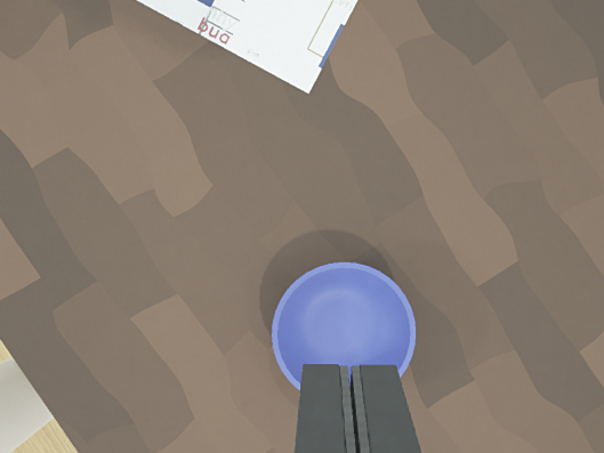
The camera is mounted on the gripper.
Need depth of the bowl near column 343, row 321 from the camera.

Roughly 27.5 cm.

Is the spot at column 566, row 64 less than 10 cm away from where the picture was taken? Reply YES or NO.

NO.

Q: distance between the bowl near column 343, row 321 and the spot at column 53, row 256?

Roughly 17.5 cm.

